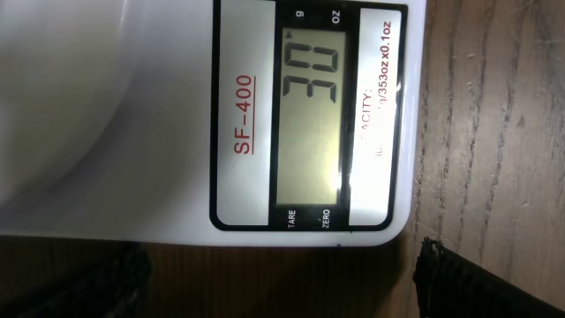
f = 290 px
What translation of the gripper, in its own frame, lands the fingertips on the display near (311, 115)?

9 mm right, 46 mm up and 13 mm forward

